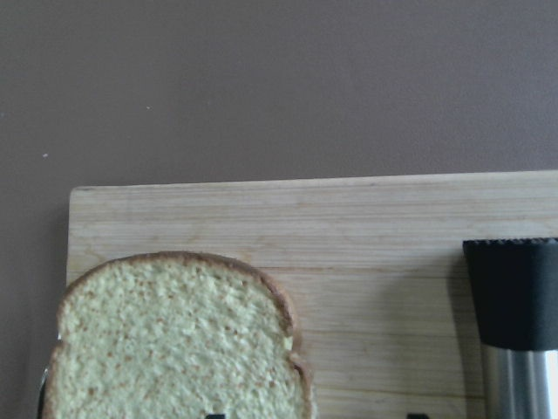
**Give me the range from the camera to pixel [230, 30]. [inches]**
around 8.4 inches

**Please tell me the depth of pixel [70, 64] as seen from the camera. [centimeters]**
around 22.9 centimeters

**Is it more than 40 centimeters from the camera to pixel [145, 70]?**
no

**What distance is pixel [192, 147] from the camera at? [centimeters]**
around 21.0 centimeters

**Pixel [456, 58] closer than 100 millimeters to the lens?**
no

